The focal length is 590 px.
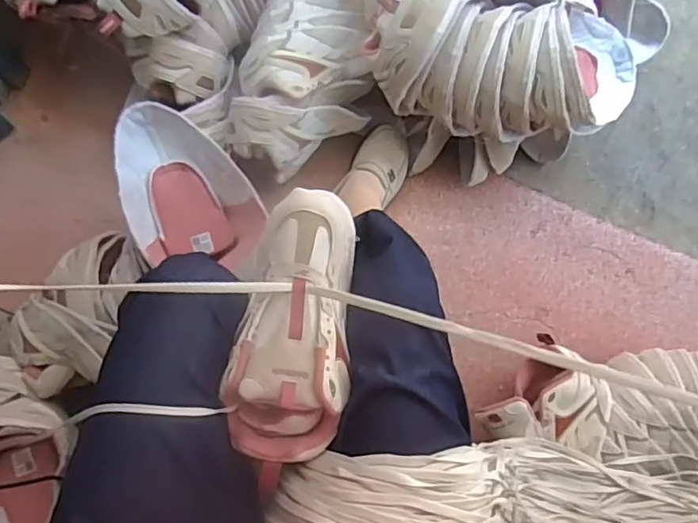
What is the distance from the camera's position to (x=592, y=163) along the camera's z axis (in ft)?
3.535

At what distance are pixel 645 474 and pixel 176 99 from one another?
0.855 m

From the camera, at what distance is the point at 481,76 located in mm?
807

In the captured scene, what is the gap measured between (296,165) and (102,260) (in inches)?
12.13

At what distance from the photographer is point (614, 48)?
0.957m

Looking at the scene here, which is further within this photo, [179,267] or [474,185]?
[474,185]

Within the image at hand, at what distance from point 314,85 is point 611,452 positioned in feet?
2.143

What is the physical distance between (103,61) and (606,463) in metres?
0.967

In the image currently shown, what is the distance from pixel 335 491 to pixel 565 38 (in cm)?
66.7

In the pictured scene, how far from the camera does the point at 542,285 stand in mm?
976

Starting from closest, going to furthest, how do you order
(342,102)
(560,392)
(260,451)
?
(260,451)
(560,392)
(342,102)

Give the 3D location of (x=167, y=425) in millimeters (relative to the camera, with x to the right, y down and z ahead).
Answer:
(-140, 128, 452)

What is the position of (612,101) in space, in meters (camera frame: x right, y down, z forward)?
(0.413, -0.246, 0.946)

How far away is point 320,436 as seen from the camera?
492 mm

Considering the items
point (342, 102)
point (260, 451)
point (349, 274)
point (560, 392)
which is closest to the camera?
point (260, 451)

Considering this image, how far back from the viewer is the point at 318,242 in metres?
0.514

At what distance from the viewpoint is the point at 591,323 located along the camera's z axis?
96.9cm

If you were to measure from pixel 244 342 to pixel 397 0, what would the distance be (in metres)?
0.514

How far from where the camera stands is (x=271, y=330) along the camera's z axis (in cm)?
47.7

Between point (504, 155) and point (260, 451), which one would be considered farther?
point (504, 155)

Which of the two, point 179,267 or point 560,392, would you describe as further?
point 560,392

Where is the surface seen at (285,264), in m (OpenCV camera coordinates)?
(-0.054, 0.004, 0.504)

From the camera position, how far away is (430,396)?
0.487 m
